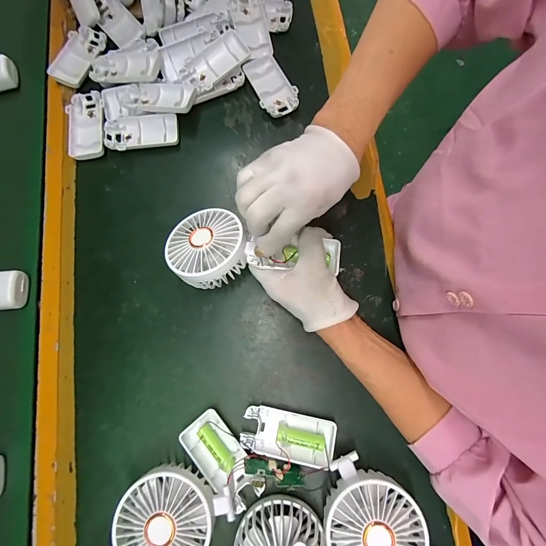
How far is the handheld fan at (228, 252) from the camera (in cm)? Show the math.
Edges: (165, 261), (339, 242)
True size: about 18.7 cm
Apparent size = sqrt((339 - 165)^2 + (261 - 242)^2) = 175 px
Focal length: about 300 px
Distance = focal length * true size / apparent size = 300 * 18.7 / 175 = 32.1 cm
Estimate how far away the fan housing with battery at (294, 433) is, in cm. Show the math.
Edges: (239, 433), (333, 455)
True size: about 10.0 cm
Apparent size = sqrt((333 - 239)^2 + (455 - 433)^2) = 97 px
Distance = focal length * true size / apparent size = 300 * 10.0 / 97 = 30.9 cm
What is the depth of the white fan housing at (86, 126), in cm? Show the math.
Edges: (80, 93), (84, 160)
True size: about 9.1 cm
Apparent size = sqrt((84 - 80)^2 + (160 - 93)^2) = 67 px
Distance = focal length * true size / apparent size = 300 * 9.1 / 67 = 40.7 cm
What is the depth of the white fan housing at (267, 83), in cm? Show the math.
Edges: (259, 57), (287, 114)
True size: about 8.6 cm
Apparent size = sqrt((287 - 259)^2 + (114 - 57)^2) = 64 px
Distance = focal length * true size / apparent size = 300 * 8.6 / 64 = 40.3 cm
